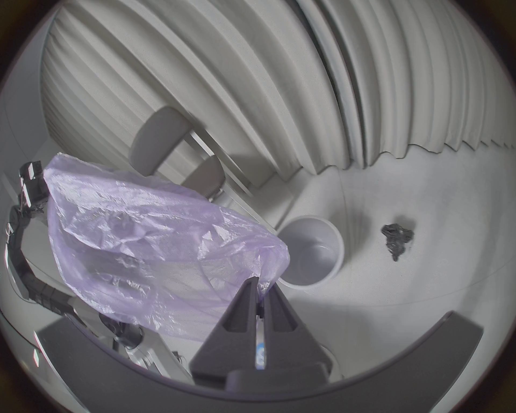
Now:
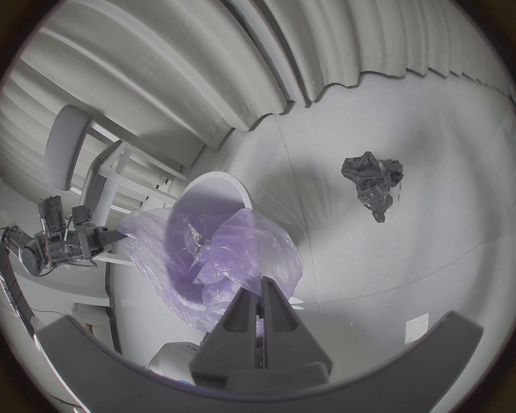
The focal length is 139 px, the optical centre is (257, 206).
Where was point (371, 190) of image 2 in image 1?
[393, 242]
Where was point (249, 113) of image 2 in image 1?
[320, 162]
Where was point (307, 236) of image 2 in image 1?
[349, 262]
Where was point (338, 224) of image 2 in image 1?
[370, 258]
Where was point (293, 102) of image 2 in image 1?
[353, 161]
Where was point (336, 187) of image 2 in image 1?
[373, 235]
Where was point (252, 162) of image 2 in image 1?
[317, 201]
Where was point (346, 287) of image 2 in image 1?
[368, 298]
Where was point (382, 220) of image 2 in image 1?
[396, 261]
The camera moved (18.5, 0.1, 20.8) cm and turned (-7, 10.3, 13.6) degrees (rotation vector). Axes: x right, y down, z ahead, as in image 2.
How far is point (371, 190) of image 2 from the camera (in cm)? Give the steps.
In image 1: (393, 242)
Lens distortion: too large to triangulate
Estimated depth ≈ 20.8 cm
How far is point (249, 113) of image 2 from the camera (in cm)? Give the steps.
In image 1: (320, 162)
Lens distortion: too large to triangulate
Estimated depth ≈ 54.1 cm
